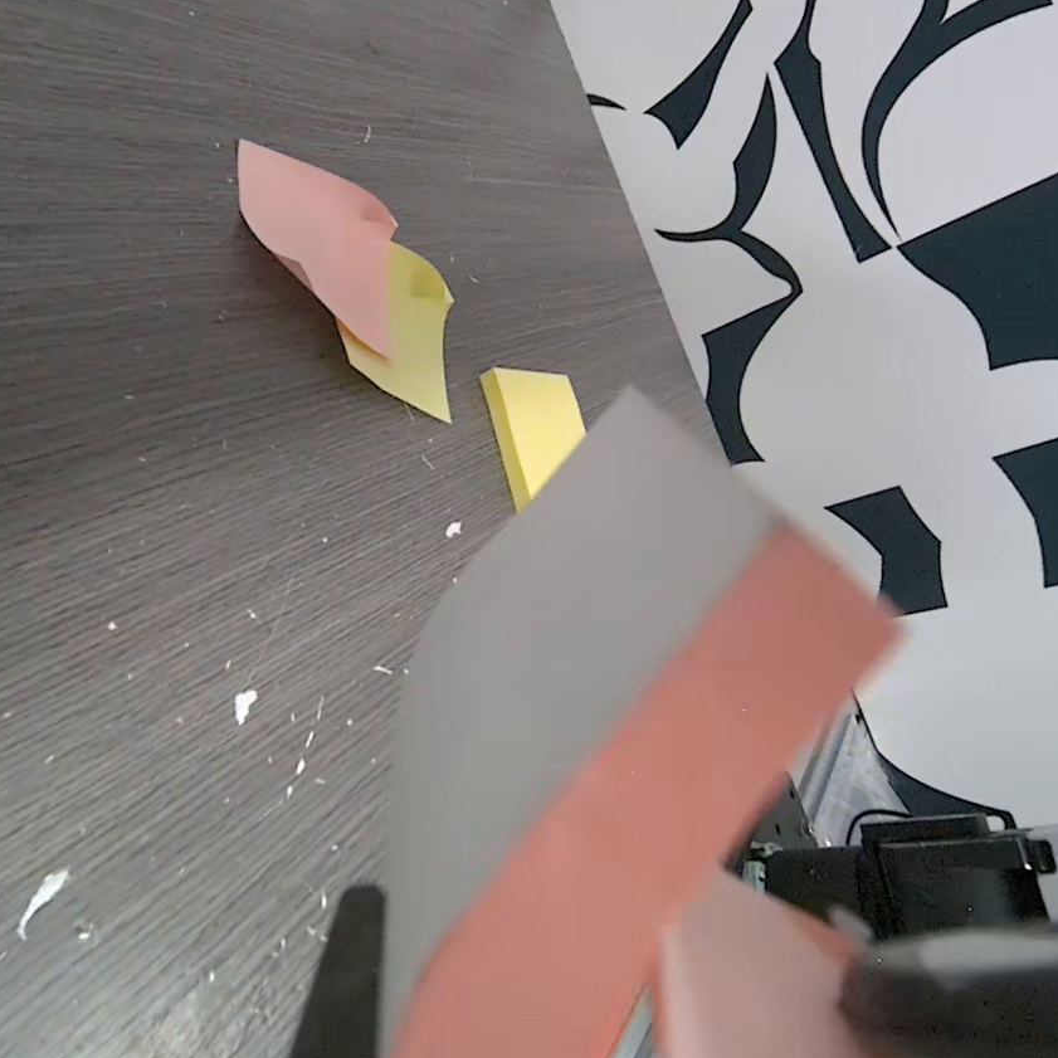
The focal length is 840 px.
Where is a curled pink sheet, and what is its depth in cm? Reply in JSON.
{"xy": [318, 219], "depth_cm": 35.0}
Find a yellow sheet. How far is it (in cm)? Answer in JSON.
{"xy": [536, 418], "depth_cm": 45.3}
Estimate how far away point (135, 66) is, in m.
0.312
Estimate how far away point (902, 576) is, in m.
0.696
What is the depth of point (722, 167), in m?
0.719
